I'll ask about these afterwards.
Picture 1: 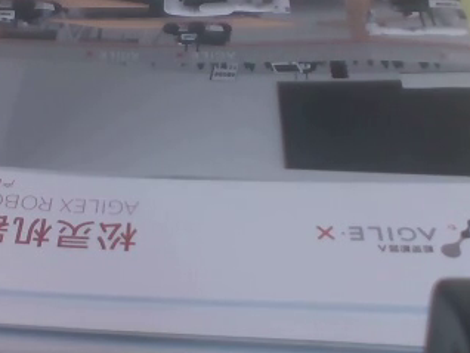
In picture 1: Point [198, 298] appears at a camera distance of 10.3 inches.
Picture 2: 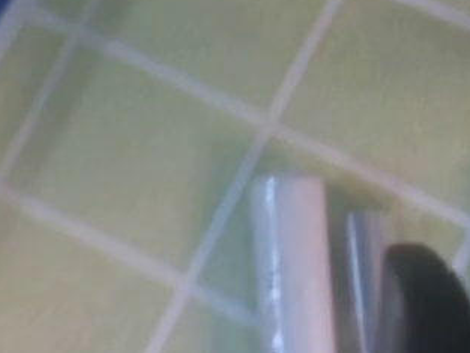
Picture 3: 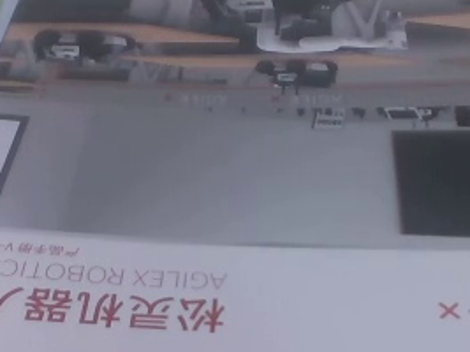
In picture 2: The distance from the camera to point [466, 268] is 7.6 inches.
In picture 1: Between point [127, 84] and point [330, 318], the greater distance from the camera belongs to point [127, 84].
